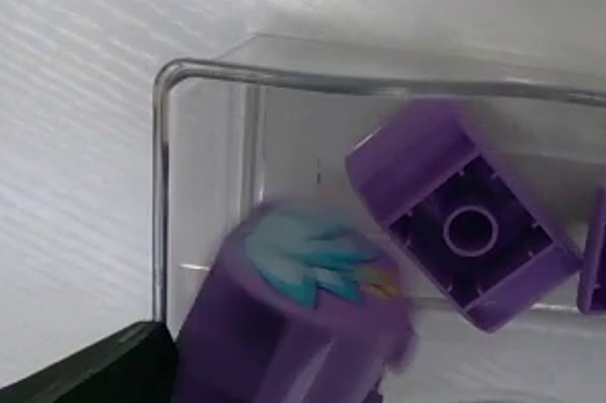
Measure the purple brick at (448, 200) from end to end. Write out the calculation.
Physical size ≈ 5.8 cm
Endpoints: (385, 125), (533, 301)
Apparent size = √((533 - 385)² + (301 - 125)²) = 230 px
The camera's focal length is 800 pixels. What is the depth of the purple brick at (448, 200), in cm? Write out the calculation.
Distance from the camera = focal length · physical size / apparent size = 800 · 5.8 / 230 = 20.2 cm
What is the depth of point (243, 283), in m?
0.144
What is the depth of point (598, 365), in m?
0.239
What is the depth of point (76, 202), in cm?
21.8
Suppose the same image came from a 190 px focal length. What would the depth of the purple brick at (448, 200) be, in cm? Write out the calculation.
Distance from the camera = focal length · physical size / apparent size = 190 · 5.8 / 230 = 4.8 cm
